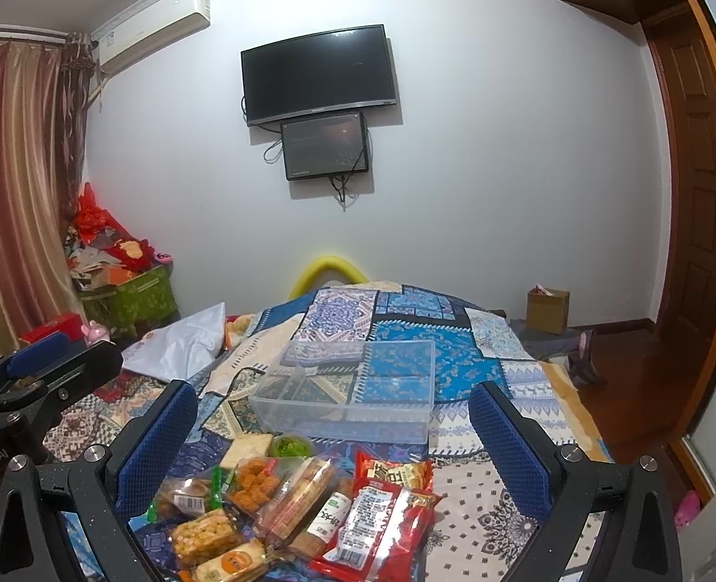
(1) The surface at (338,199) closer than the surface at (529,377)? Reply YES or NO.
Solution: NO
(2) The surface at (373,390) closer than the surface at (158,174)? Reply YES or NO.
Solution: YES
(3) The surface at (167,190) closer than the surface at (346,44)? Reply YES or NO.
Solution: NO
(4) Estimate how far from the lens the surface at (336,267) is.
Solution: approx. 160 cm
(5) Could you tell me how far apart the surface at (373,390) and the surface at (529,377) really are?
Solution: approx. 28 cm
